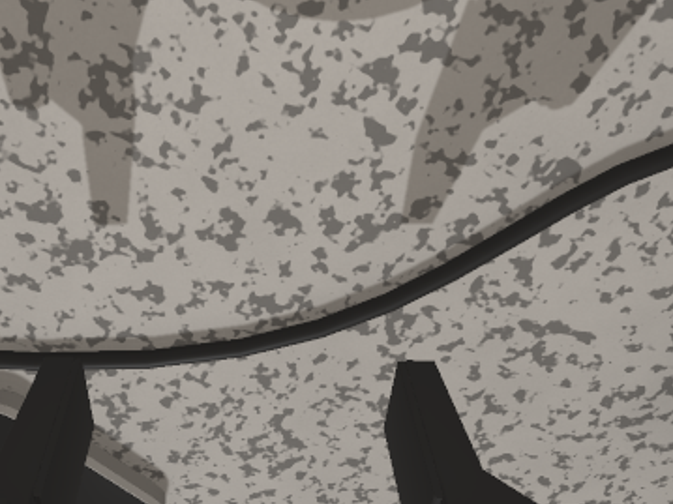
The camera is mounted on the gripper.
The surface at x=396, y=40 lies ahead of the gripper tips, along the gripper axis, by 3.6cm.
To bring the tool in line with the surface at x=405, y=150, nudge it right.
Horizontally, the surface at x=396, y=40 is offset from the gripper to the right.
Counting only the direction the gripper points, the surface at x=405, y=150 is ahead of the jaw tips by 3.5cm.
